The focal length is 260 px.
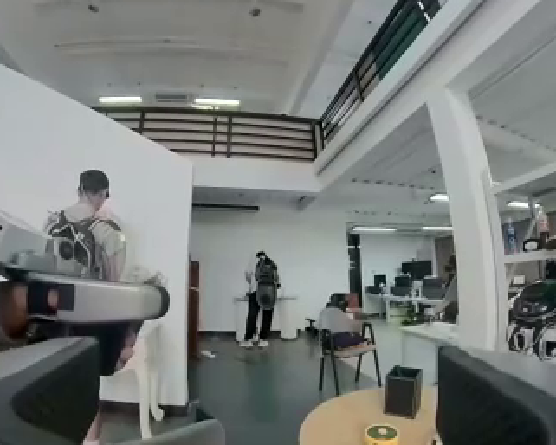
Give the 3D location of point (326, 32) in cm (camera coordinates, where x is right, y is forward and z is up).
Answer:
(81.8, 369.6, 304.5)

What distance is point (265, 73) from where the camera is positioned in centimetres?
597.8

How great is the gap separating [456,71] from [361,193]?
2.97 meters

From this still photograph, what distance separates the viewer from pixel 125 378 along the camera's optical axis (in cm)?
167.8

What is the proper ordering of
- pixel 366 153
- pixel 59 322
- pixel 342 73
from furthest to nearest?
pixel 342 73 > pixel 366 153 > pixel 59 322

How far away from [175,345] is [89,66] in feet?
22.87

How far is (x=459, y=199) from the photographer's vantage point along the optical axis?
155.6 centimetres

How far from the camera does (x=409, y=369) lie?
2.245 feet

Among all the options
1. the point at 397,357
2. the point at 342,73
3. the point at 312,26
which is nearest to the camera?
the point at 397,357

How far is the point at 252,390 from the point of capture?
2.32 m

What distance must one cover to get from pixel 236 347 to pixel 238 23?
602.3cm

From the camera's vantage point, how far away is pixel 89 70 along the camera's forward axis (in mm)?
5157

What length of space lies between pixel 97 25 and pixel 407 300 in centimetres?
850.2

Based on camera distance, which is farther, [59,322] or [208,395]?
[208,395]

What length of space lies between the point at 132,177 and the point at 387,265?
5180 millimetres

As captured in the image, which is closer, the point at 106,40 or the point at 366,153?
the point at 366,153

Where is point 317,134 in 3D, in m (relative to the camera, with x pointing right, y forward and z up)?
(0.674, 4.281, 1.473)

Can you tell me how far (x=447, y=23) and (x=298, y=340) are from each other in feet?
15.00

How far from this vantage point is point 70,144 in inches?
69.50

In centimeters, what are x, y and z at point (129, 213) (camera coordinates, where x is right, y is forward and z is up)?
(-116.4, 187.8, 7.1)

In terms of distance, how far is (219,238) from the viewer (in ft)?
15.34

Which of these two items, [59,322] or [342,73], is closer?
[59,322]

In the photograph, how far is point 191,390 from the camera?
2218 mm
